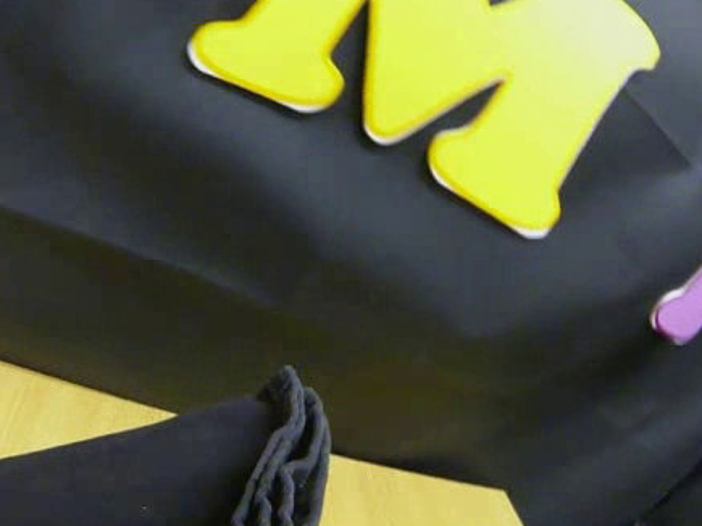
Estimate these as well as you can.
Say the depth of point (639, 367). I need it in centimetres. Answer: 59.5 cm
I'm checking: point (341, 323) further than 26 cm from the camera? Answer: yes
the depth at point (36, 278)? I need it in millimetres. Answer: 365 mm
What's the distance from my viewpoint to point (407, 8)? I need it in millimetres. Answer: 342 mm
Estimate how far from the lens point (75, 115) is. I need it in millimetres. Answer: 316 mm
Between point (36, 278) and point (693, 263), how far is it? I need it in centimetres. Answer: 68.4 cm
